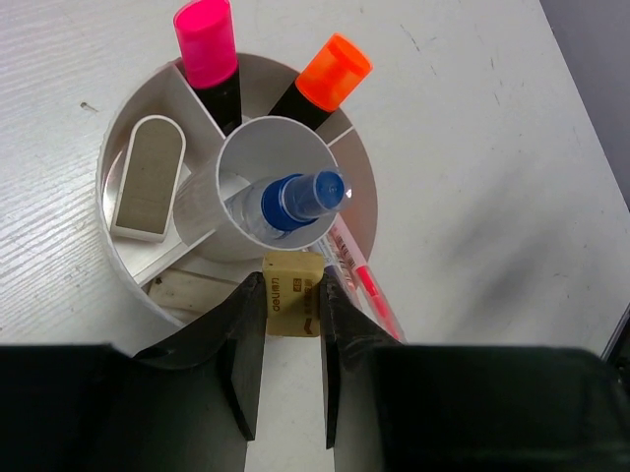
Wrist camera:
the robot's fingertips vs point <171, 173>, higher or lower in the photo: Lower.
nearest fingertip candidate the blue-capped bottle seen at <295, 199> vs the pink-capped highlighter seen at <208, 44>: The blue-capped bottle.
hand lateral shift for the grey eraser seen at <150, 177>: Left: 3.0 inches.
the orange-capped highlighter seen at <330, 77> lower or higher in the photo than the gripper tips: Higher.
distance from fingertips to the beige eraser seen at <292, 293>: 0.4 inches.
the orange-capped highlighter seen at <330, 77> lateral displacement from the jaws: Right: 0.6 inches.
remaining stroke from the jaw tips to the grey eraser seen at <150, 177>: 2.7 inches.
